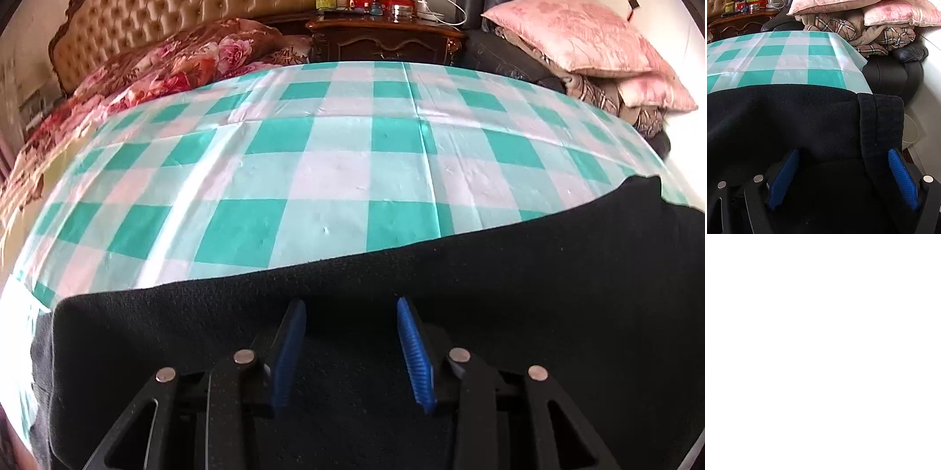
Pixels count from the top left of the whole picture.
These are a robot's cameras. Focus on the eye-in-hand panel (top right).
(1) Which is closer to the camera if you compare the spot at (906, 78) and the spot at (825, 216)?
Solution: The spot at (825, 216)
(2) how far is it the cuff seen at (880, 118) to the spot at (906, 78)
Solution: 68.6 centimeters
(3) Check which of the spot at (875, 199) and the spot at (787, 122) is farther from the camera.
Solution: The spot at (787, 122)
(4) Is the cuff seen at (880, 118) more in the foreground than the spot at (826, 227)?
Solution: No
